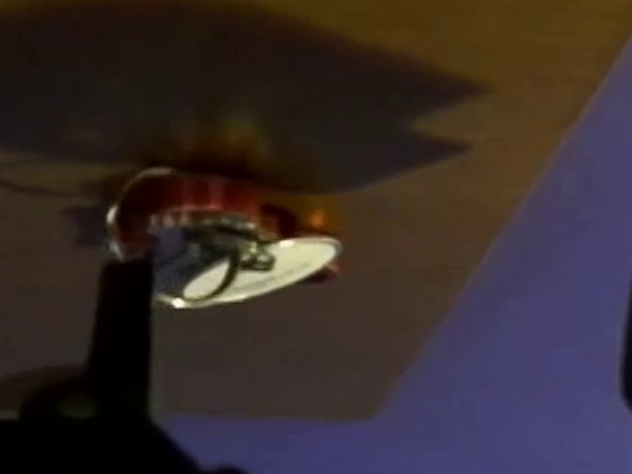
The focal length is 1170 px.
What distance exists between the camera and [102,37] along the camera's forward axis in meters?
0.144

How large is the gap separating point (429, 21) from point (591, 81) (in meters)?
0.028

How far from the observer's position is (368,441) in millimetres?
489

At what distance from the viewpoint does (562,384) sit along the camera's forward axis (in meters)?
0.502

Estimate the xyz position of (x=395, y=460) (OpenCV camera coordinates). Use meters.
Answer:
(0.031, 0.091, 0.488)

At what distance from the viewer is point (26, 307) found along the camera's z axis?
277 mm

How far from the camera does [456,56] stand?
0.490 ft

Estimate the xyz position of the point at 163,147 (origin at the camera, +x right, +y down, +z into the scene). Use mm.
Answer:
(-24, -14, 178)

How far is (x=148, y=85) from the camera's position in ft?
0.515

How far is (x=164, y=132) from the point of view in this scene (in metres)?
0.173

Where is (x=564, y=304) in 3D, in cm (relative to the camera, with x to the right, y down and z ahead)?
(10.3, 2.8, 51.0)

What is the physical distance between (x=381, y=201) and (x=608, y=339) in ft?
1.074

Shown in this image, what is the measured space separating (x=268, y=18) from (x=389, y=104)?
3.0 centimetres

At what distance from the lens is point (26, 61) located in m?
0.150

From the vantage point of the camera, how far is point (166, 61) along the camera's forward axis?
15.1cm
